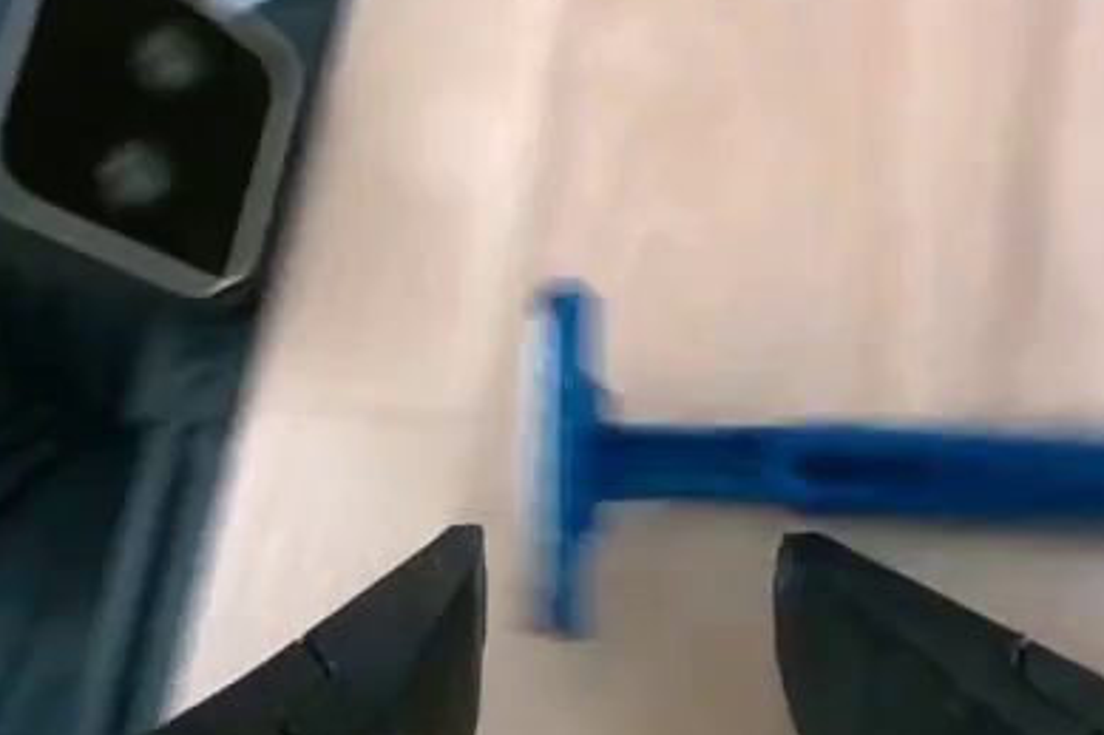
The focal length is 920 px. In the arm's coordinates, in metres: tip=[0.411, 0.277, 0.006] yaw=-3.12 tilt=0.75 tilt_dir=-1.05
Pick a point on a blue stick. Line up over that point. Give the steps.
Blue stick: pixel (813, 469)
Where the gripper would land: (642, 563)
Error right in the image ≈ 0.022 m
Error up in the image ≈ 0.009 m
Image right, in the arm's axes = (cos(yaw), sin(yaw)) = (cos(-3.12), sin(-3.12)) = (-1.000, -0.022)
Image up, in the arm's axes = (-sin(yaw), cos(yaw)) = (0.022, -1.000)
Move = error right × image right + error up × image up = 0.022 × (-1.000, -0.022) + 0.009 × (0.022, -1.000) = (-0.022, -0.009) m
Target = tip + move = (0.411, 0.277) + (-0.022, -0.009) = (0.389, 0.268) m
Distance to move = √((-0.022)² + (-0.009)²) = 0.024 m
Lined up already (within 0.02 m)? 0.024 ≥ 0.02, so no
